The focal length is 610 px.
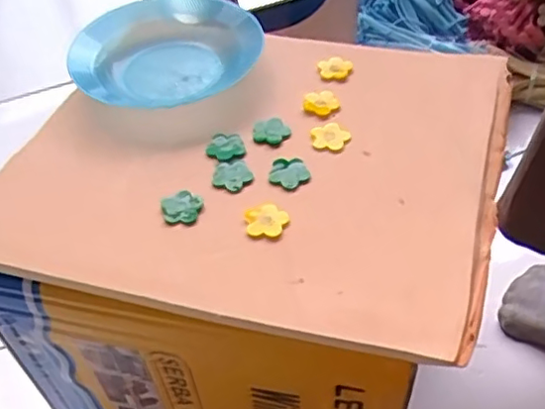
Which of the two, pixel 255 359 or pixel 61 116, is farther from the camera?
pixel 61 116

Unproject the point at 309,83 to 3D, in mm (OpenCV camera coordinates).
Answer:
(25, -81, 410)

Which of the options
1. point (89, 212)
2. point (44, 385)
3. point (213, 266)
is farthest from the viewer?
point (44, 385)

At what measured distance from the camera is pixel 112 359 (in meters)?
0.374

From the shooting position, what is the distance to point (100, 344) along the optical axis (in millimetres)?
358

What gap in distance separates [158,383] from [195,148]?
0.151 meters

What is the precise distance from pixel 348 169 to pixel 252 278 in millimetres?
93

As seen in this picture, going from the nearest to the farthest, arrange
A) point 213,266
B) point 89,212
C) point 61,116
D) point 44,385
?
point 213,266 < point 89,212 < point 61,116 < point 44,385

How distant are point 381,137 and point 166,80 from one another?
15.3cm

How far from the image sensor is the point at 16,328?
371 millimetres

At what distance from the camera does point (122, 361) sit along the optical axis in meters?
0.373

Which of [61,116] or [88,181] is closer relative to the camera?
[88,181]

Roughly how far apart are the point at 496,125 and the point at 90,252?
24.4cm

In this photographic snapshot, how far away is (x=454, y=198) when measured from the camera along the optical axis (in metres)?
0.332

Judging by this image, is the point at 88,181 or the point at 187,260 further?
the point at 88,181

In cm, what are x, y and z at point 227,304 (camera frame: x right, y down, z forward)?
(-2.2, 4.9, 29.5)

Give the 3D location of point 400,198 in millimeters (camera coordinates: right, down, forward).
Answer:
(69, -3, 331)

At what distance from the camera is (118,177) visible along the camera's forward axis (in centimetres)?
35.6

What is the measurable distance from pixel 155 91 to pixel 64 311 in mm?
156

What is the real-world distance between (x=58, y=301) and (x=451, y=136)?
0.808ft

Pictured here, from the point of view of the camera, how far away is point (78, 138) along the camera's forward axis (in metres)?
0.371

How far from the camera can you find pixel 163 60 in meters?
0.429

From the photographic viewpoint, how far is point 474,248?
30.4 cm
